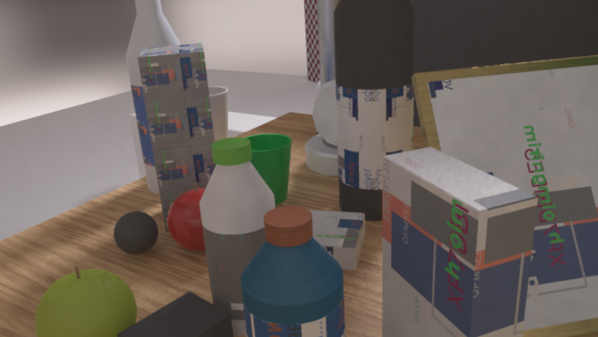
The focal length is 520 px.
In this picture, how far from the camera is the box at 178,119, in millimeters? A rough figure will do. Approximately 567 millimeters.
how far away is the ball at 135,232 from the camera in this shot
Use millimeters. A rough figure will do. I'd estimate 541 millimeters.
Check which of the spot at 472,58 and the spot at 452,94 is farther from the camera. It's the spot at 472,58.
